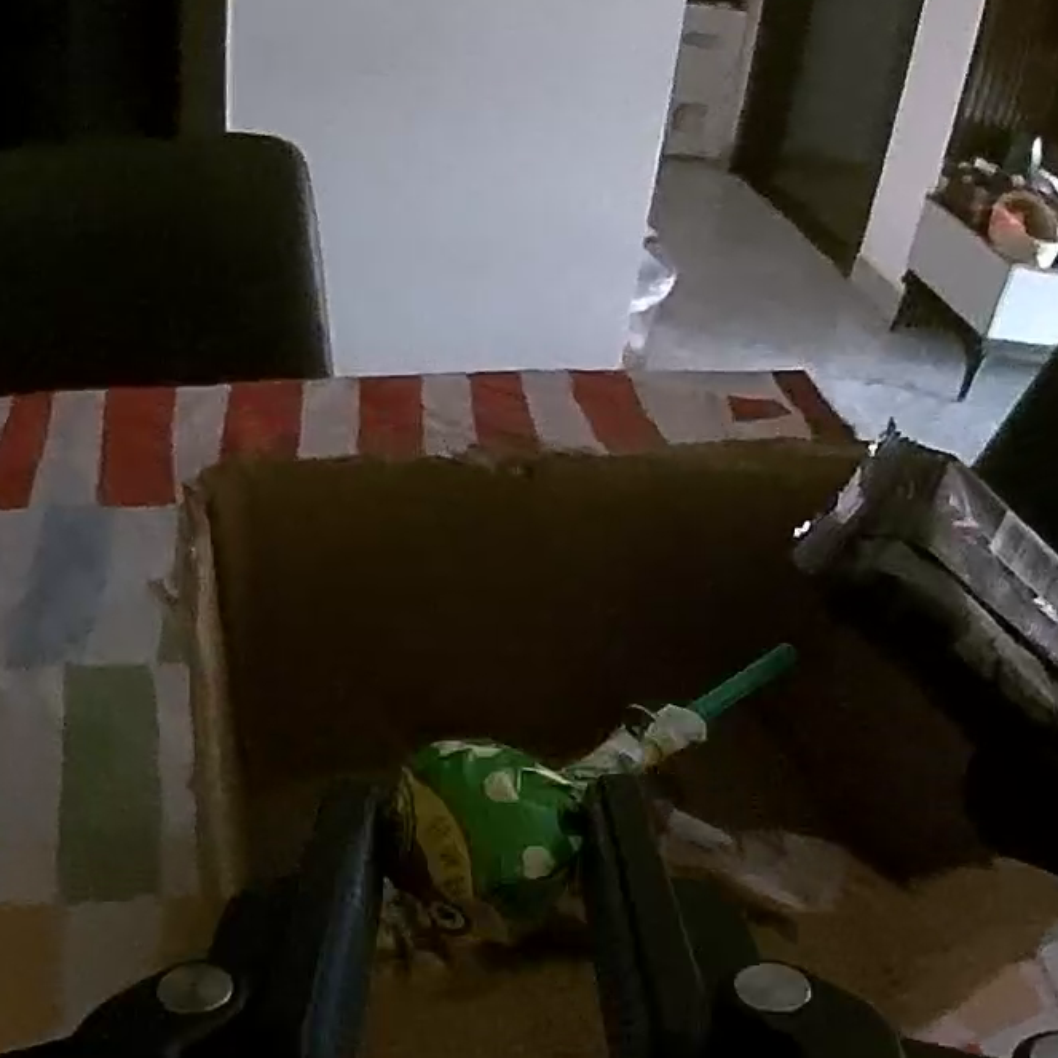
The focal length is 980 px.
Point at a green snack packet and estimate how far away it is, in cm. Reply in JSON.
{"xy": [487, 822], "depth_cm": 11.2}
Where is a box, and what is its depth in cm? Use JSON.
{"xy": [372, 613], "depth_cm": 29.2}
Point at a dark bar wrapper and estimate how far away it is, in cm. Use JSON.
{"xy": [911, 519], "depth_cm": 14.3}
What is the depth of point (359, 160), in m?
1.241
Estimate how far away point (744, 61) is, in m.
3.136
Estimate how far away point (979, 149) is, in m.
2.168
